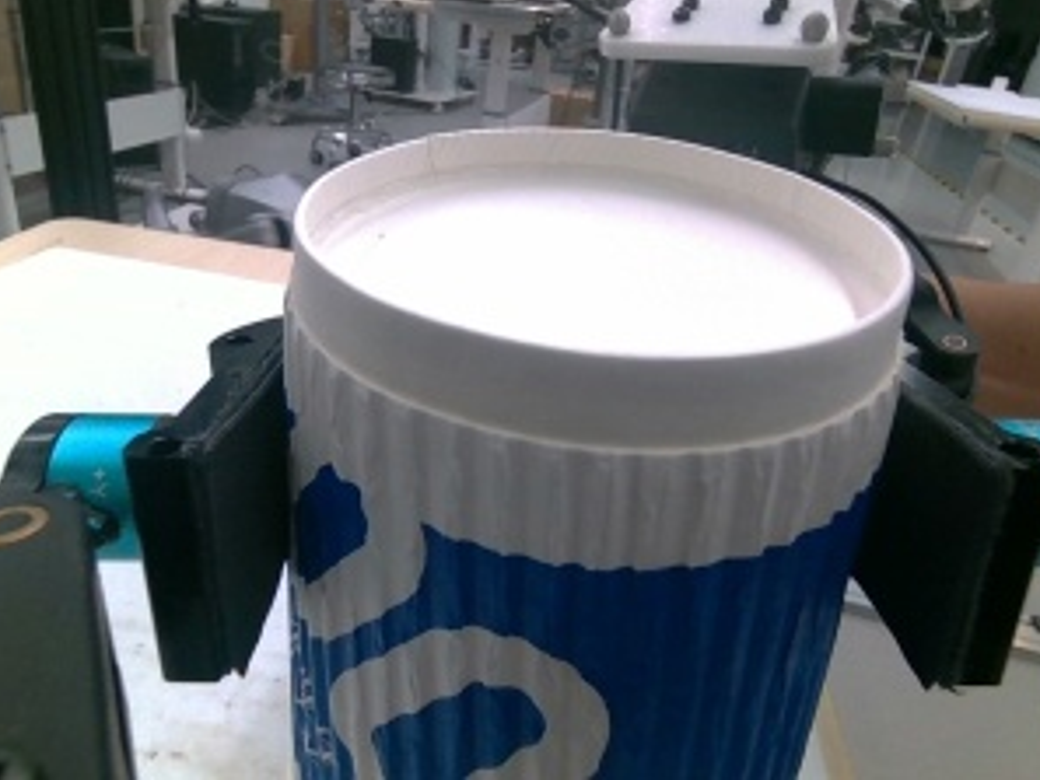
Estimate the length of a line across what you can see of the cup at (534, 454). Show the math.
Actual size ≈ 6.1 cm
Edge pixels: (292, 454), (880, 454)
Size in the image = 880 − 292 = 588 px
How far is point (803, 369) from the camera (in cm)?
6.5
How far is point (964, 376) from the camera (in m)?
0.167
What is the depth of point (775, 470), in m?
0.068
